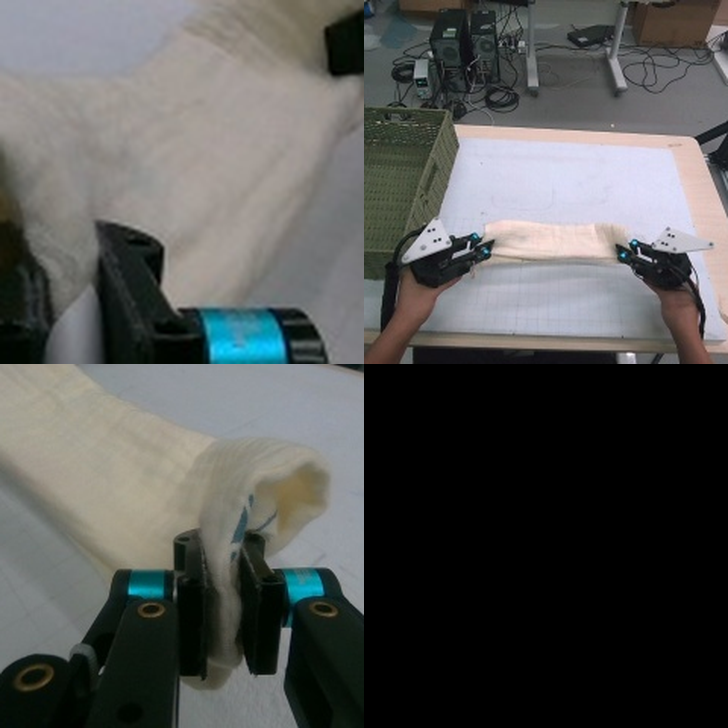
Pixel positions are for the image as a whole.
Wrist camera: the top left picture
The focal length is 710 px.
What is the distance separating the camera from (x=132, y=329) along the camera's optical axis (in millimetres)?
81

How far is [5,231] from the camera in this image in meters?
0.110

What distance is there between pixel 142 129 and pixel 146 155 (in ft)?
0.043

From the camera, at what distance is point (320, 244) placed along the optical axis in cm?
31.9

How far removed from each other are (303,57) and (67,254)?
8.84 inches

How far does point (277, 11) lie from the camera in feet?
1.024

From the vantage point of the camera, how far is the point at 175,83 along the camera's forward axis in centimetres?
25.4

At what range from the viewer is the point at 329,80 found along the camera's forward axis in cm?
31.7

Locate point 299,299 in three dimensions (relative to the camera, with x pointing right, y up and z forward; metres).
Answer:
(0.042, -0.045, 0.283)

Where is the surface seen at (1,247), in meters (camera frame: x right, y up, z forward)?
(-0.026, -0.010, 0.103)

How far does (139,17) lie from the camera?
51.4 centimetres

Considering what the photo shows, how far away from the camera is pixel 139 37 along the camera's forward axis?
1.593 ft

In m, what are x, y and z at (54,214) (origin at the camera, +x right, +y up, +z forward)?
(-0.019, -0.005, 0.107)

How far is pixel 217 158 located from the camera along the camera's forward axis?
8.89 inches
